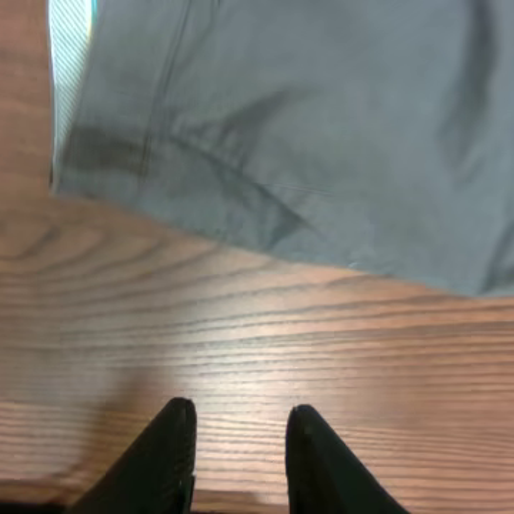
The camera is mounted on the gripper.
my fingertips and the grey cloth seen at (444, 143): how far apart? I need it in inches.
8.9 in
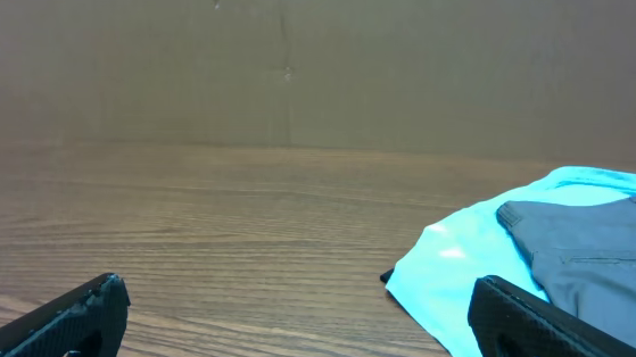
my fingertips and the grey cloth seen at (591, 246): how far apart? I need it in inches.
14.8 in
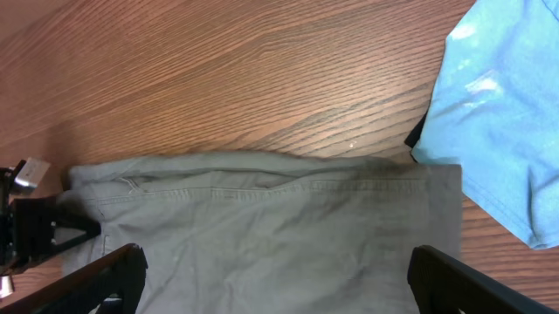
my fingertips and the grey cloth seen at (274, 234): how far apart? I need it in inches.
9.3 in
